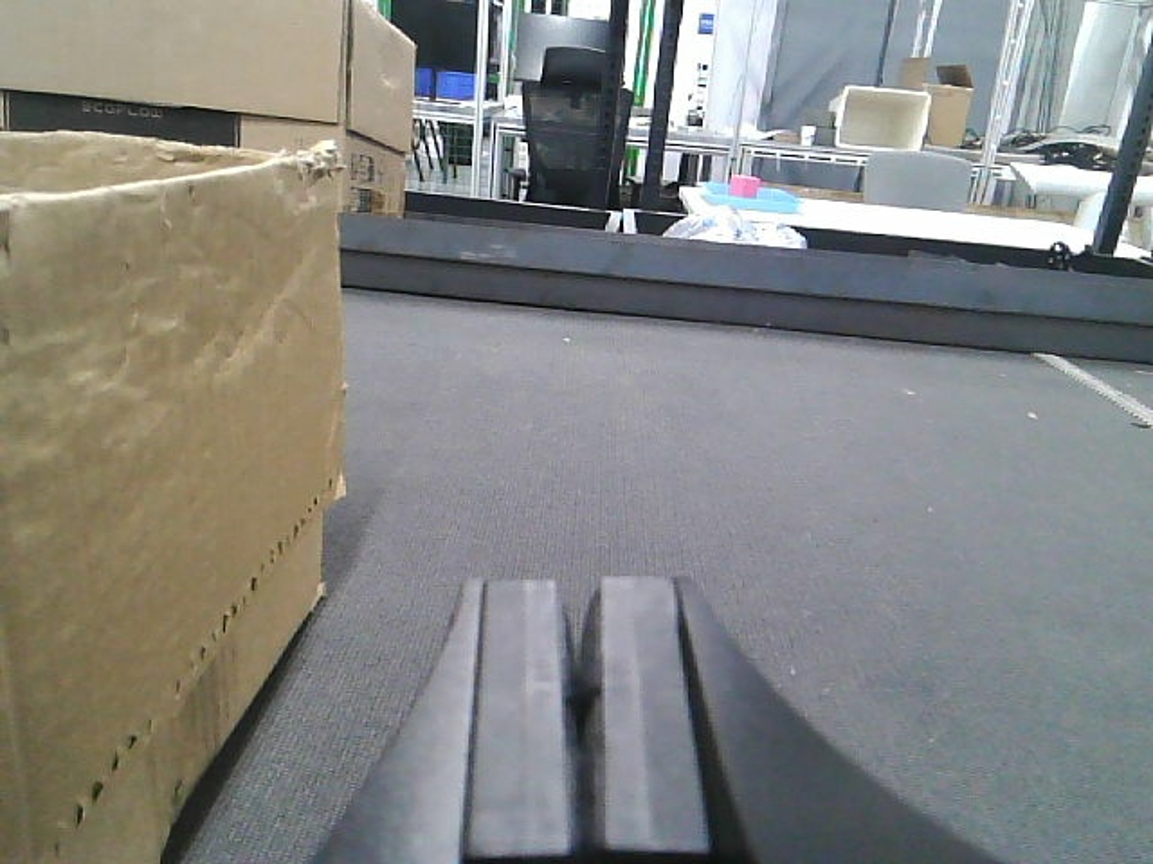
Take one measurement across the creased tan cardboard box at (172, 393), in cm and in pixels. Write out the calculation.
True size ≈ 25.1 cm
Edges: (172, 143), (172, 823)
Size in the image = 823 - 143 = 680 px
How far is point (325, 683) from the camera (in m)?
0.348
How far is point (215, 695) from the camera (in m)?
0.310
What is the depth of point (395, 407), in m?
0.649
